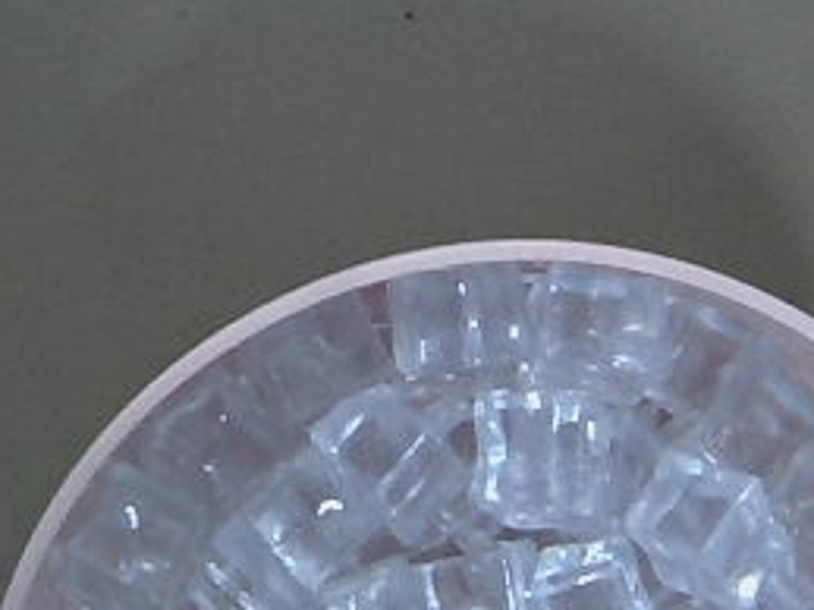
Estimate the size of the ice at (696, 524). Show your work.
Physical size ≈ 2.9 cm
Endpoints: (642, 497), (779, 566)
Size in pixels = √((779 - 642)² + (566 - 497)²) = 153 px
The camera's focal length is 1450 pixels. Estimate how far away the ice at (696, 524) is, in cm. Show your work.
Distance = focal length · physical size / size in pixels = 1450 · 2.9 / 153 = 27.5 cm
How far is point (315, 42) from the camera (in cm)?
34.8
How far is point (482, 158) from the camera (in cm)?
35.1
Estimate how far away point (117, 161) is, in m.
0.351
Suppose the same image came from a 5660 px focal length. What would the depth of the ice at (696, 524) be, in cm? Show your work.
Distance = focal length · physical size / size in pixels = 5660 · 2.9 / 153 = 107.3 cm
